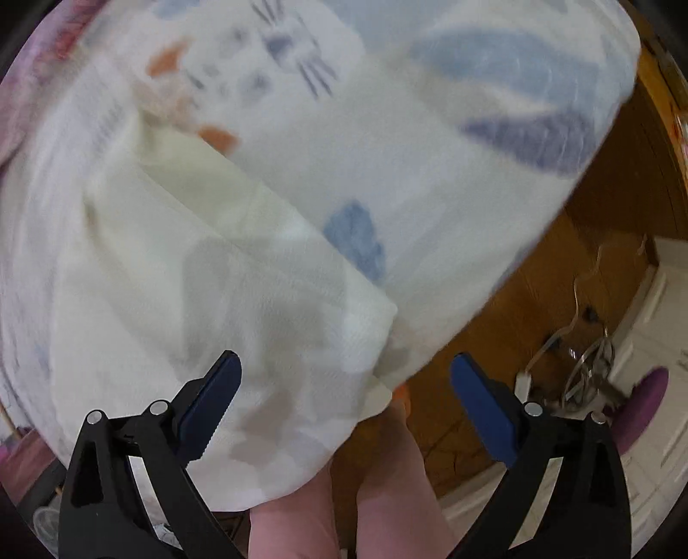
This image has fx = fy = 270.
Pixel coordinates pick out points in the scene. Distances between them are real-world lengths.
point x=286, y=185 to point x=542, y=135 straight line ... 24.9 cm
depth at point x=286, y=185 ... 19.8 cm
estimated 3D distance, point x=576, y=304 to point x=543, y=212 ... 103.3 cm
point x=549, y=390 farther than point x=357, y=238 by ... 63.7 cm
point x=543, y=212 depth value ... 19.0 cm
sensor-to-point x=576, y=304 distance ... 82.9 cm
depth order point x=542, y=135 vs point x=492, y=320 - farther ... point x=492, y=320
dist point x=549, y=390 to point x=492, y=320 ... 48.5 cm
